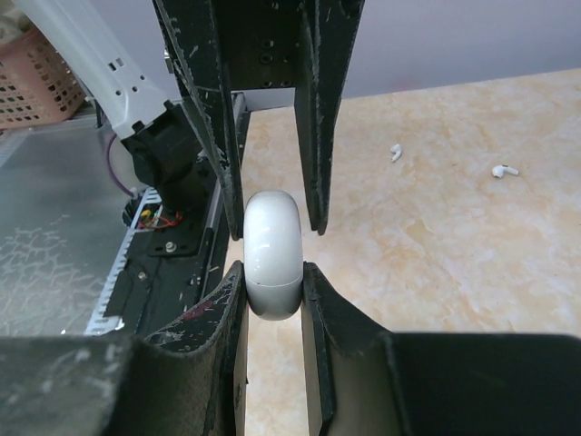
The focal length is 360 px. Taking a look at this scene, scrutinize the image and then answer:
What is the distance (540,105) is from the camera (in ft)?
1.81

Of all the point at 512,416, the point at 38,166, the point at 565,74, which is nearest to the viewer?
the point at 512,416

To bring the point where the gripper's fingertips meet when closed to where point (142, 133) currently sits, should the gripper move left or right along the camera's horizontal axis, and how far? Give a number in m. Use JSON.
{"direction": "left", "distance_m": 0.164}

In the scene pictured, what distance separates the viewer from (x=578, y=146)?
1.581 feet

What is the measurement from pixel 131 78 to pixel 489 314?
1.483ft

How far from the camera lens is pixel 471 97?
23.42 inches

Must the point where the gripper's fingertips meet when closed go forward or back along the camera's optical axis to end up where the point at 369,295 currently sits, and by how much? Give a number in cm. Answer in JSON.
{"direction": "forward", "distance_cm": 24.0}

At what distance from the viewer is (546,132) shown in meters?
0.51

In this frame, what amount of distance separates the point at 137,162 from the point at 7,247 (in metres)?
0.28

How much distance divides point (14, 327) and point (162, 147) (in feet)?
0.94

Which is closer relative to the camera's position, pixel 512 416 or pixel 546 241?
pixel 512 416

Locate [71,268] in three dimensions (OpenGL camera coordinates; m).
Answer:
(-0.298, -0.065, -0.480)

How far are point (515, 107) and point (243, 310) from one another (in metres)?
0.62

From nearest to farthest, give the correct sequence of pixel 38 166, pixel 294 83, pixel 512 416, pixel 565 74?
pixel 512 416 → pixel 294 83 → pixel 565 74 → pixel 38 166

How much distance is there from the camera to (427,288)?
1.257 ft

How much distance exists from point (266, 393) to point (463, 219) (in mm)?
304

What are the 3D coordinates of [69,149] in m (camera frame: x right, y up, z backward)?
(-0.430, 0.139, -0.686)

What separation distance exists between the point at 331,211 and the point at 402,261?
118 millimetres

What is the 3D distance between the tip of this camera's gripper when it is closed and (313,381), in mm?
63

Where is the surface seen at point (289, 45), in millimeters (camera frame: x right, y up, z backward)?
(-1, 76, -154)

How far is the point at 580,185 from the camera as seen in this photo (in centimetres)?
43.8

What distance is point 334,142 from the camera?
0.58 m

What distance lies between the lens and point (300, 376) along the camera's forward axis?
1.132 feet

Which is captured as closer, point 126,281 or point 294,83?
point 294,83

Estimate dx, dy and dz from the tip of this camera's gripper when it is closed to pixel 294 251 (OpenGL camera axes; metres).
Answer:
(0.005, 0.010, 0.030)

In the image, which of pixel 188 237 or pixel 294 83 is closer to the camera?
pixel 294 83

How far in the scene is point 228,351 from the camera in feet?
0.27
